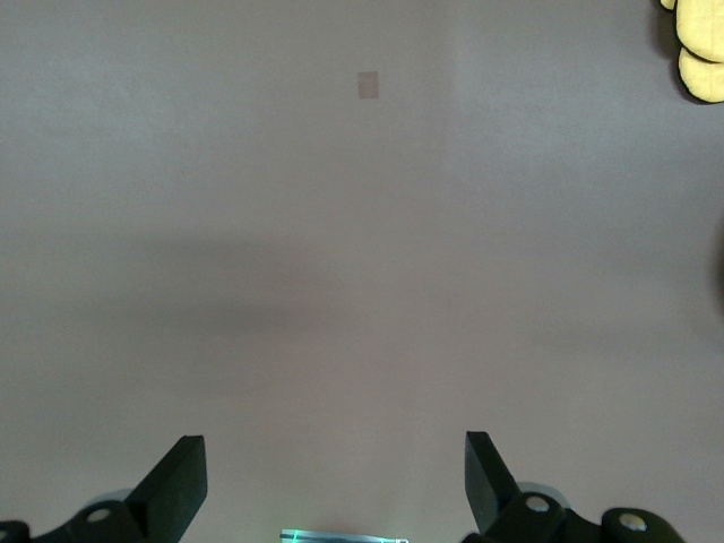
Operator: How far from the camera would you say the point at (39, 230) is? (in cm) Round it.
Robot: about 57 cm
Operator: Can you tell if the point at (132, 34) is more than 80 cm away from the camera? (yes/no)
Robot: no
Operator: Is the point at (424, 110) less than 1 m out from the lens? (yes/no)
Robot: yes
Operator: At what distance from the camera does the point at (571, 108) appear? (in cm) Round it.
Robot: about 51 cm
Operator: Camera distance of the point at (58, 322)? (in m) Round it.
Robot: about 0.60 m
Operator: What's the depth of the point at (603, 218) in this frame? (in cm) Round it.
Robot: about 54 cm
